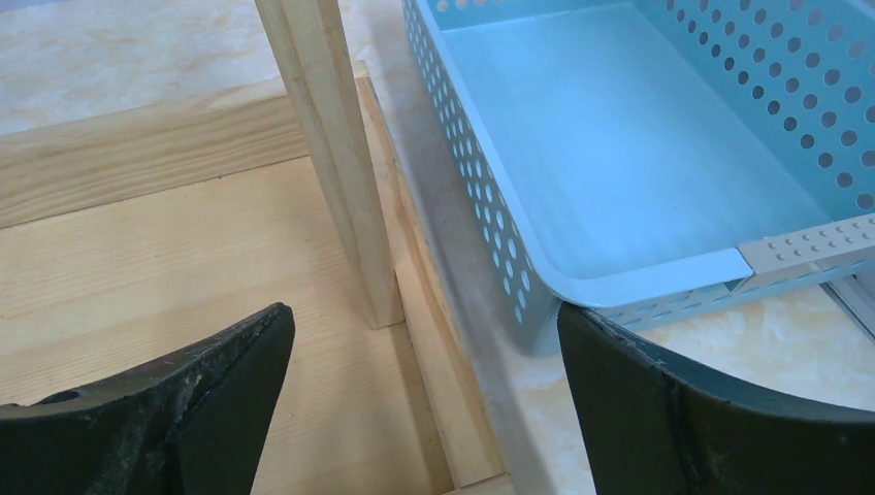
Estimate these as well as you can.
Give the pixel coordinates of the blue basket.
<618, 155>
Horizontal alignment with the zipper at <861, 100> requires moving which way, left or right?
no zipper in view
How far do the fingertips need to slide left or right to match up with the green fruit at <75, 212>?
can't see any green fruit
